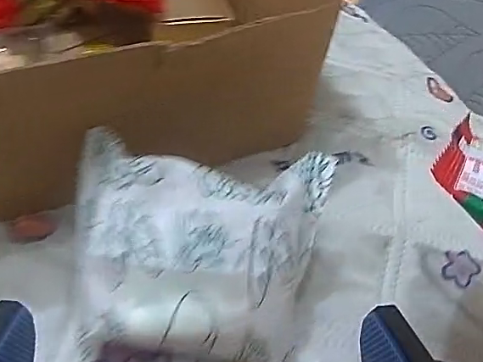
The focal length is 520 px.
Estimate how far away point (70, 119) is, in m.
0.184
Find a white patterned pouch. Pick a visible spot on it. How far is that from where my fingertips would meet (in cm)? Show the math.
Where the fingertips would meet: at (190, 303), depth ≈ 13.1 cm
White patterned pouch: at (194, 257), depth ≈ 17.1 cm
Forward = object depth - fingertip depth = 17.1 - 13.1 = 4.0 cm
Right of the fingertips ≈ 0.1 cm
Down from the fingertips ≈ -0.5 cm
Total distance = √(forward² + right² + down²) = √(4.0² + 0.1² + (-0.5)²) = 4.0 cm
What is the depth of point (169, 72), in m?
0.183
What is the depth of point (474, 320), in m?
0.207
